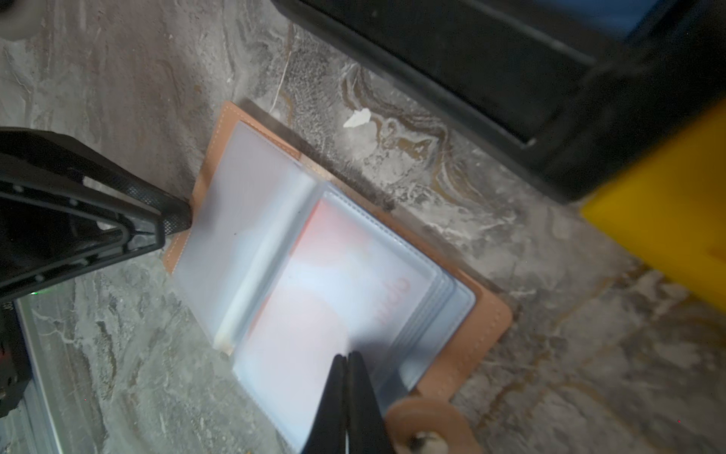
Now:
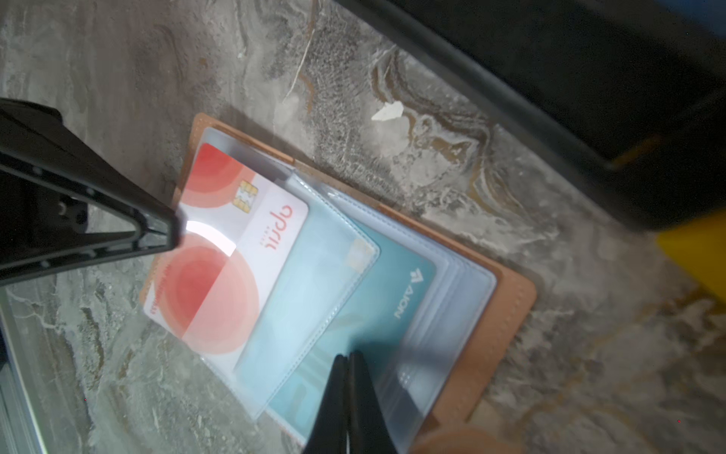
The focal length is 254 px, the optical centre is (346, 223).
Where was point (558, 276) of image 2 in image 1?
[518, 258]
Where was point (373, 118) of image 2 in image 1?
[345, 125]
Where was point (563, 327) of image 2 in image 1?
[527, 306]
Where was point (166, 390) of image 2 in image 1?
[171, 395]
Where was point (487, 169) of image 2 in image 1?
[447, 163]
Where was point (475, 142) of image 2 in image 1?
[435, 139]
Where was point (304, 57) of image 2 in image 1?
[283, 76]
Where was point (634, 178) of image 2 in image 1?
[544, 155]
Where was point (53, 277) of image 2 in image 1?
[71, 294]
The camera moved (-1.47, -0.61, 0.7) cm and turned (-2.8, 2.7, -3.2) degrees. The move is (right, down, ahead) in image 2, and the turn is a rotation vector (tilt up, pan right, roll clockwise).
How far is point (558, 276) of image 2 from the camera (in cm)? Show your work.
Same point in image 1: (518, 258)
Lens distortion: small
Corrected for the turn = (518, 258) rotated by (2.8, -2.7, 3.2) degrees = (498, 253)
Parallax in x = 498 - 558 = -60 px
Pixels from centre = 498 - 346 = 152 px
Depth = (focal length · move right - pixels from centre · move ahead) / parallax = (254 · (-1.47) - 152 · 0.7) / (-60) = (-373.38 - 106.4) / (-60) = -479.78 / (-60) = 8.0 cm
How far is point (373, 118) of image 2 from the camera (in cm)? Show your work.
Same point in image 1: (345, 125)
Lens distortion: small
Corrected for the turn = (345, 125) rotated by (2.8, -2.7, 3.2) degrees = (339, 110)
Parallax in x = 339 - 373 = -34 px
Pixels from centre = 339 - 346 = -7 px
Depth = (focal length · move right - pixels from centre · move ahead) / parallax = (254 · (-1.47) - (-7) · 0.7) / (-34) = (-373.38 - (-4.9)) / (-34) = -368.48 / (-34) = 10.8 cm
